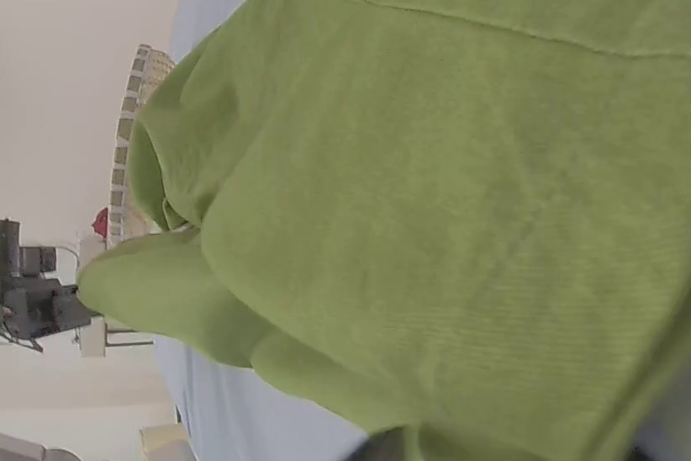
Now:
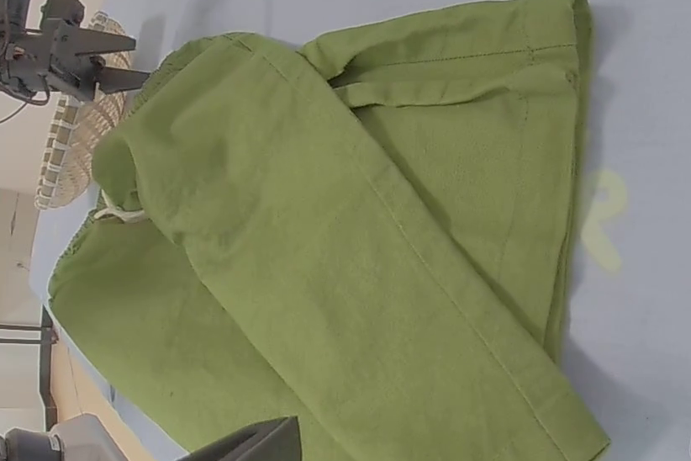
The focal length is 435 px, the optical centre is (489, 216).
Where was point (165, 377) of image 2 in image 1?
moved
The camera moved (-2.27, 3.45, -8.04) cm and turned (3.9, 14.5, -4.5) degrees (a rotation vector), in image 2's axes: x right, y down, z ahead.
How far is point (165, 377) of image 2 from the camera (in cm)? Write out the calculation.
Same point in image 1: it moved, so can't triangulate
Depth by eye ≈ 22.3 cm
